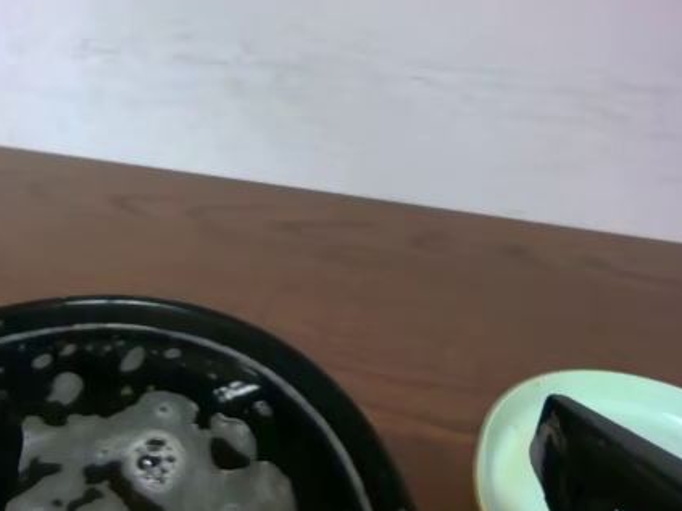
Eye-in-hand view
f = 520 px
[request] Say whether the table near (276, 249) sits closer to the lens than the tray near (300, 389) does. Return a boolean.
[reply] False
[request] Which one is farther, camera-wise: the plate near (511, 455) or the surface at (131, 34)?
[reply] The surface at (131, 34)
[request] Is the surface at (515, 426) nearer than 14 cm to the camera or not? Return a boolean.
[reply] False
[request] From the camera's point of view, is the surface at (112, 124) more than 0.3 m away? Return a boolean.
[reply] True
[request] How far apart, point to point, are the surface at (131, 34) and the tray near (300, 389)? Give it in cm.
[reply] ~46.1 cm
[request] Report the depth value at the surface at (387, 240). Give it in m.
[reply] ~0.528 m
